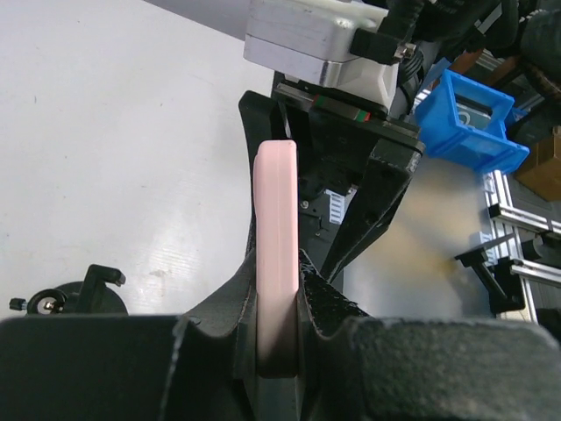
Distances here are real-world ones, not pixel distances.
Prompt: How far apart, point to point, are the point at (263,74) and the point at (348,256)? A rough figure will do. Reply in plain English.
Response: I'd say 55 cm.

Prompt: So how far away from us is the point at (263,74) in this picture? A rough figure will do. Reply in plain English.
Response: About 68 cm from the camera.

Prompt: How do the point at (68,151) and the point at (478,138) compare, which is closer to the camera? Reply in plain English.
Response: The point at (68,151) is nearer the lens.

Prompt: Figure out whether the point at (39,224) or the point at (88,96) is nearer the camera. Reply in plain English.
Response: The point at (39,224) sits closer.

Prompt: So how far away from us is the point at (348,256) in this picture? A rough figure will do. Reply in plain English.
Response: Estimated at 23 cm.

